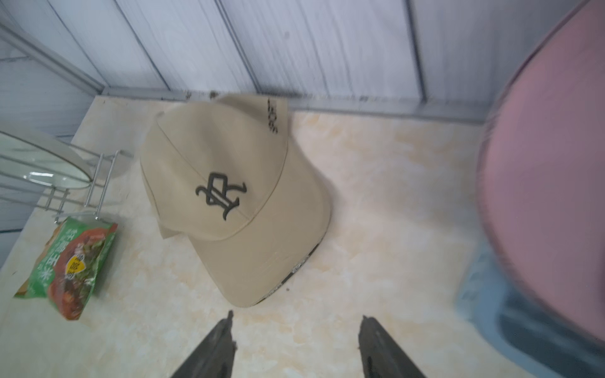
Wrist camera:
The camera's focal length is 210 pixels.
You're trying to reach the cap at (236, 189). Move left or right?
Left
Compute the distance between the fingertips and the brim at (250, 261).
14 centimeters
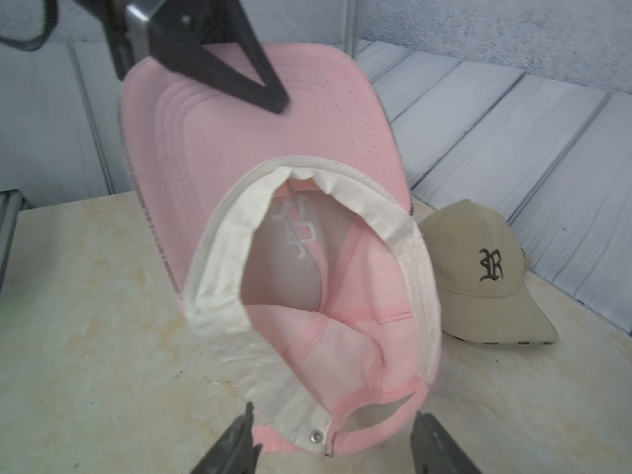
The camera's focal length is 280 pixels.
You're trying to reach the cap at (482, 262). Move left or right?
Right
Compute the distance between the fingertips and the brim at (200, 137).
17 centimeters
